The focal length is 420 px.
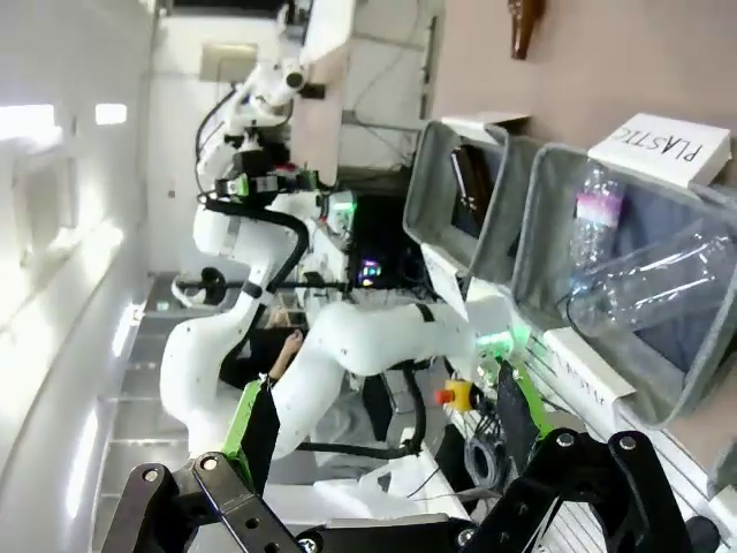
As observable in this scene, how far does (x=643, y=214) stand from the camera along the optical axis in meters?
0.400

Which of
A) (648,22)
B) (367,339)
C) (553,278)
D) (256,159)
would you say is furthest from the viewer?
(367,339)

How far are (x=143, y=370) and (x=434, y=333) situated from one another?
3.779m

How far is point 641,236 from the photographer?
1.331 ft

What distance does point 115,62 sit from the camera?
314.3 cm

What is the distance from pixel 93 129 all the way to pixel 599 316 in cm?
382.5

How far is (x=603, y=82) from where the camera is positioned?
1.443 feet

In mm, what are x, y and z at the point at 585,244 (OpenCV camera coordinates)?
(261, -48, 458)

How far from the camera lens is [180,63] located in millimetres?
4586

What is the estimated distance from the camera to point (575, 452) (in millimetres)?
93

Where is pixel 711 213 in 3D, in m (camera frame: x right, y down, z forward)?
(0.338, -0.070, 0.311)

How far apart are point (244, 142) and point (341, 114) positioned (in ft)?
3.463

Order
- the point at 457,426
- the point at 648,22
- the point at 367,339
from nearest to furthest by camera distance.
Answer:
the point at 648,22
the point at 367,339
the point at 457,426

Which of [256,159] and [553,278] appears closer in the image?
[553,278]

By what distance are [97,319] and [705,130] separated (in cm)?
389.5

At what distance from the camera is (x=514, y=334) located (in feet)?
2.665

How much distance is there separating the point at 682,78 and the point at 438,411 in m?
0.984

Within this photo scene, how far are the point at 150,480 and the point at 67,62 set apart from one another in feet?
10.887

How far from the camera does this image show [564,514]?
2.182 ft

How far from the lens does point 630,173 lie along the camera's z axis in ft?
1.111

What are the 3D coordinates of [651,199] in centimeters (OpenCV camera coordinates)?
(31.4, -9.4, 38.6)

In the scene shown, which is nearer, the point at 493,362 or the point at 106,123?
the point at 493,362

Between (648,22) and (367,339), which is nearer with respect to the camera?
(648,22)
